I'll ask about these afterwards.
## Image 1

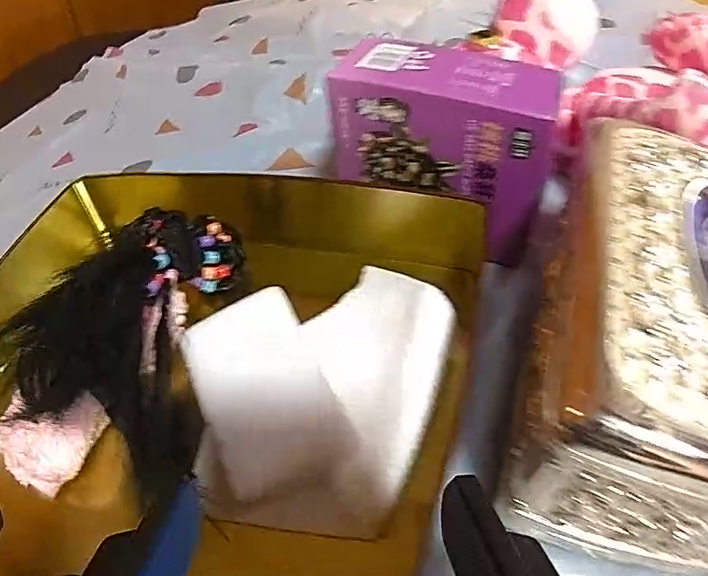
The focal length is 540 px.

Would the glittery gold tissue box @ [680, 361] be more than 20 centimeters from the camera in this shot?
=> No
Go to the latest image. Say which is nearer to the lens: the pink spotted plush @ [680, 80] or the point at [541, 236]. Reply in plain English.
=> The closer one is the pink spotted plush @ [680, 80].
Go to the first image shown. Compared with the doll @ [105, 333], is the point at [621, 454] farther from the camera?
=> No
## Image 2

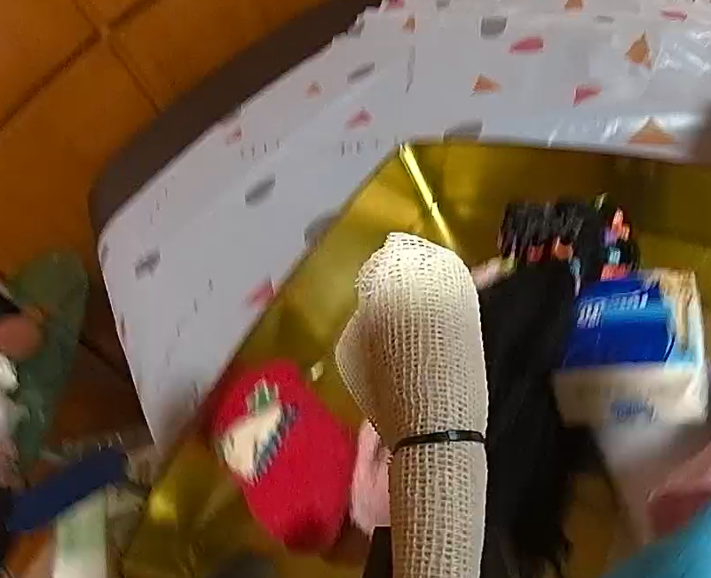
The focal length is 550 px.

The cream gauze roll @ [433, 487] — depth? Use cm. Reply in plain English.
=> Somewhere near 9.4 centimeters.
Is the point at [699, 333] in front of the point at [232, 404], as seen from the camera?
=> Yes
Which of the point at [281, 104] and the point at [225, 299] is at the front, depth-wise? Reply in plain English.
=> Going with the point at [225, 299].
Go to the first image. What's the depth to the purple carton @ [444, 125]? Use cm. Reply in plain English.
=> Roughly 25.4 centimeters.
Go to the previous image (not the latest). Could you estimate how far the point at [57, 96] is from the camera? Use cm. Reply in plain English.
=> Somewhere near 59.9 centimeters.
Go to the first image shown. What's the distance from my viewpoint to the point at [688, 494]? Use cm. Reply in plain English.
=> The depth is 12.8 centimeters.
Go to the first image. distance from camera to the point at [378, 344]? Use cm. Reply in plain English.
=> Roughly 24.8 centimeters from the viewpoint.
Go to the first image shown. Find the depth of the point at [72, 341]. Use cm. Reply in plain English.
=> 20.6 centimeters.
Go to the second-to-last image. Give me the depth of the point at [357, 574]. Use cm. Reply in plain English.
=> Somewhere near 19.3 centimeters.
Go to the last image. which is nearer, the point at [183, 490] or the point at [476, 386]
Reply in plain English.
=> Looks like the point at [476, 386].
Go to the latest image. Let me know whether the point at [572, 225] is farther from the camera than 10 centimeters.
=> Yes
